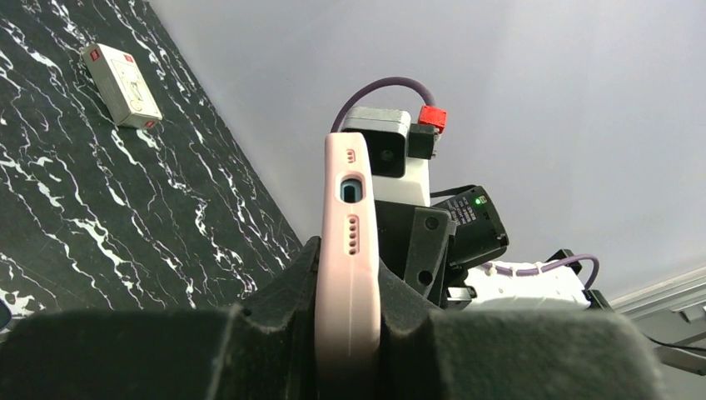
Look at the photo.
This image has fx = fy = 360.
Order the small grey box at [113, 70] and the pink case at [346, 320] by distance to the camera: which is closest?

The pink case, by the look of it.

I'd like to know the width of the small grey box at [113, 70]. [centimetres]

Around 6.3 cm, I'd say.

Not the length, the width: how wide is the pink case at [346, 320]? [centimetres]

That'd be about 1.2 cm.

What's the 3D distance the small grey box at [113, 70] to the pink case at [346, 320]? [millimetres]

~549 mm

